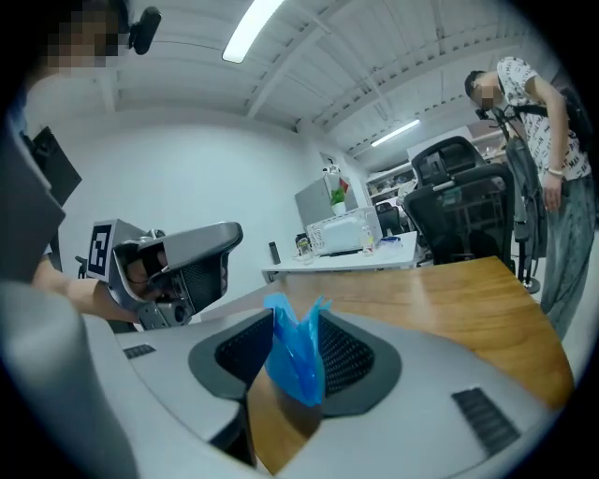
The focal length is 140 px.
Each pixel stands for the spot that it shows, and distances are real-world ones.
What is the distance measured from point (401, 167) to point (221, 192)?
360.0 cm

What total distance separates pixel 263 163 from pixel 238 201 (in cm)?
61.2

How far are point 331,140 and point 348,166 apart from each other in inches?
37.17

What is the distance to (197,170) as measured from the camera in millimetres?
1041

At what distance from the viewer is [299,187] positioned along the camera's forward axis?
181.9 cm

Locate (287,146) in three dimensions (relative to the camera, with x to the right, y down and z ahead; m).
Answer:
(-0.150, -1.329, 1.834)

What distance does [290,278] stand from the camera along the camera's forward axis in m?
0.81

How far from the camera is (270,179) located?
154.5 cm

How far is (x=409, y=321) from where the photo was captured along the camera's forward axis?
8.18 inches

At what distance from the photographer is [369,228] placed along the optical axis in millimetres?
641

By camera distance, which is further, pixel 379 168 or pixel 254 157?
pixel 379 168

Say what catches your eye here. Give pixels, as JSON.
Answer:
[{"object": "bag", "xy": [297, 358]}]

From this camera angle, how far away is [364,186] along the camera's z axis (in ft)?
10.91

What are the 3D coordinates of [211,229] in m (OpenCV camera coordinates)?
(-0.085, -0.008, 0.126)

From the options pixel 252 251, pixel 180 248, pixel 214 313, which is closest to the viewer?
pixel 180 248

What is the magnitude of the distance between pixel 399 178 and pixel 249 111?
325.0 cm

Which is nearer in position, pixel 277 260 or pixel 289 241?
pixel 277 260

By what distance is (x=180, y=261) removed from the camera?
10.6 centimetres
